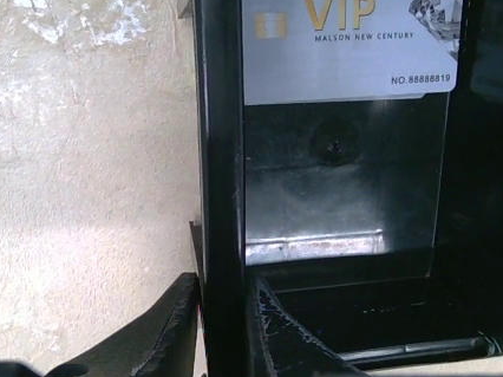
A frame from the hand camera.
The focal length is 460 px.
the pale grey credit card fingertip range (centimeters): 11
